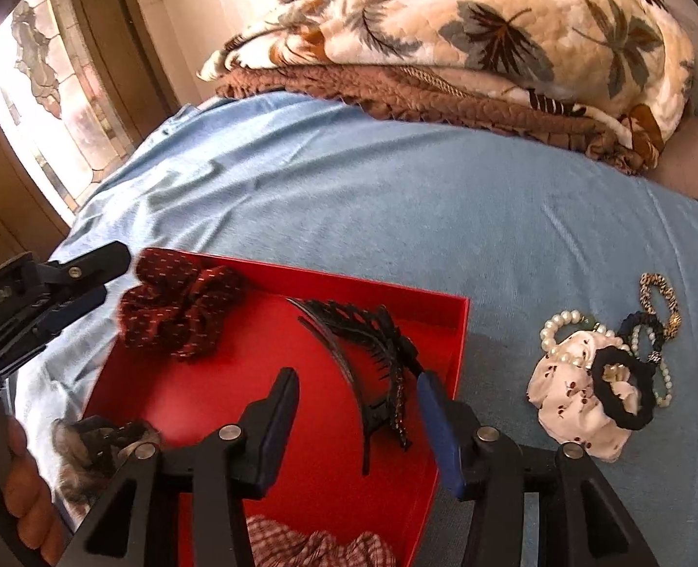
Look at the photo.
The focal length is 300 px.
How far back from the lens is pixel (204, 115)? No need to be exact.
about 44 cm
If you measured from the camera, would pixel (263, 283) or pixel (149, 185) be closer?
pixel (263, 283)
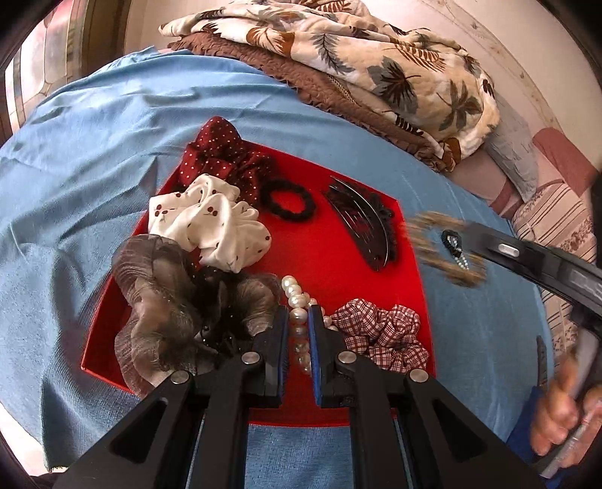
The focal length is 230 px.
How far back from the lens is pixel (429, 171)? No need to be exact.
about 49 cm
If you measured from the camera, would pixel (385, 328) or pixel (378, 284) be closer?
pixel (385, 328)
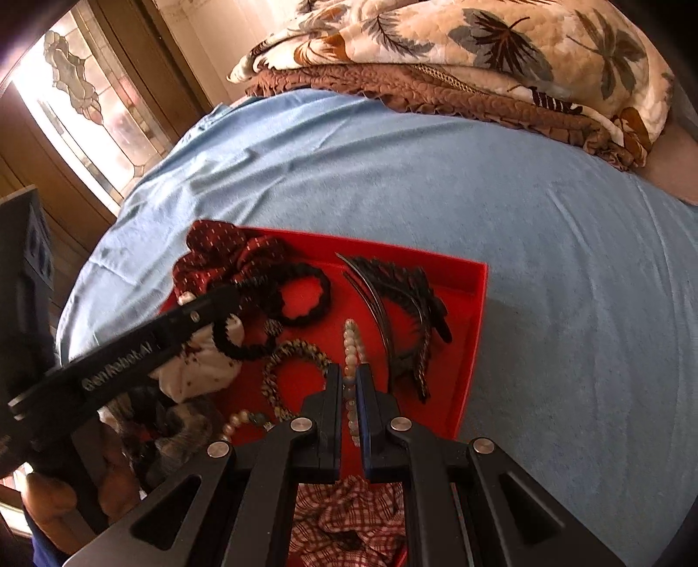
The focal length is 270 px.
How far back from the lens is pixel (398, 283)? No need to be exact.
about 16 cm
If you measured from the camera, would pixel (421, 304) or pixel (322, 177) be closer?
pixel (421, 304)
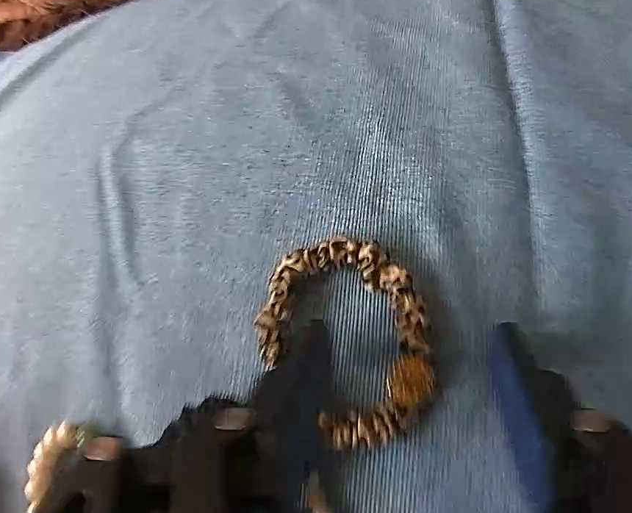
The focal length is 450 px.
How far back from the lens is pixel (76, 116)? No need to be exact.
about 23 cm
If you measured from the camera, would pixel (569, 264) or pixel (346, 145) be closer?
pixel (569, 264)
